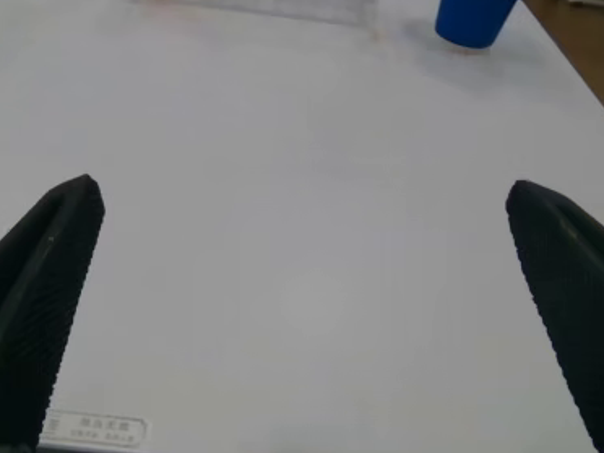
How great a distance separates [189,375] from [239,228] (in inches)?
3.84

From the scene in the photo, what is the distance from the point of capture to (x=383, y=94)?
439 millimetres

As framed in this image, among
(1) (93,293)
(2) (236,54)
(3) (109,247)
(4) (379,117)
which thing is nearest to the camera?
(1) (93,293)

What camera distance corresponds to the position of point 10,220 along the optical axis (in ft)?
0.930

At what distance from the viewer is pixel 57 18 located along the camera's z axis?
0.448 meters

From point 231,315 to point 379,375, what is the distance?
7.7cm

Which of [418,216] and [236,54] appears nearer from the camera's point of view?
[418,216]

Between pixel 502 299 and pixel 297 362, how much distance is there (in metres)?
0.127

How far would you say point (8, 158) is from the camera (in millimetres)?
317

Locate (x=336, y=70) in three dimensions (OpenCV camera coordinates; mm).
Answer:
(30, -134, 455)

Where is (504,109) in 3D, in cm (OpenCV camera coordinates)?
(16.9, -9.8, 45.3)

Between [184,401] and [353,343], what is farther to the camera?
[353,343]

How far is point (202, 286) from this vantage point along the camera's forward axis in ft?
0.901

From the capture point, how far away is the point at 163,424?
0.221m

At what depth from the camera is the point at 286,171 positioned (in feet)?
1.149

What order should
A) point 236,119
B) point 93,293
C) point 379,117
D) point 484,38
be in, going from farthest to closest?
1. point 484,38
2. point 379,117
3. point 236,119
4. point 93,293

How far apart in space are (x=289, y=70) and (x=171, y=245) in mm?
219

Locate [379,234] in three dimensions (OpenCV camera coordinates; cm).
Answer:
(4.6, 0.5, 32.3)

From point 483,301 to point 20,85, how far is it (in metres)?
0.348

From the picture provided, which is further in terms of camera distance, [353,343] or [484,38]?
[484,38]

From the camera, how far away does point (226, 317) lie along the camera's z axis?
26.4 cm

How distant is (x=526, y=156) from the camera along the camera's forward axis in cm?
40.7

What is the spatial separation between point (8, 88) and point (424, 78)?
338mm
